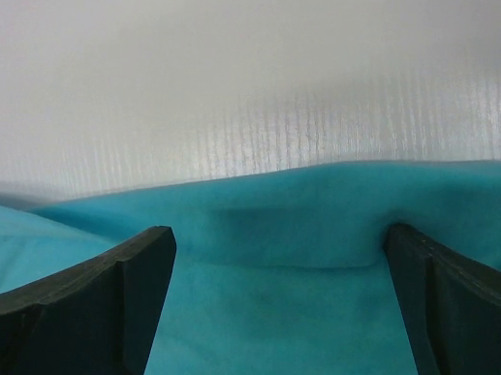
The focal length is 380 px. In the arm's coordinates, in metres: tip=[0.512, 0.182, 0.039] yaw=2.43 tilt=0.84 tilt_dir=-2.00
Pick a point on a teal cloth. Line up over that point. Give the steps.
Teal cloth: pixel (280, 323)
Spot straight below the gripper: (292, 227)
Gap right in the picture: about -0.009 m
Gap up in the picture: about -0.046 m
Picture right, in the arm's axes = (cos(yaw), sin(yaw)) = (cos(2.43), sin(2.43)) = (-0.757, 0.653)
Picture up, in the arm's axes = (-sin(yaw), cos(yaw)) = (-0.653, -0.757)
Move = gap right * picture right + gap up * picture up = -0.009 * (-0.757, 0.653) + (-0.046) * (-0.653, -0.757) = (0.037, 0.029) m
Goal = tip + move = (0.512, 0.182) + (0.037, 0.029) = (0.549, 0.211) m
Length of the move = sqrt(0.037^2 + 0.029^2) = 0.047 m
Already lined up (within 0.02 m)? 0.047 >= 0.02, so no
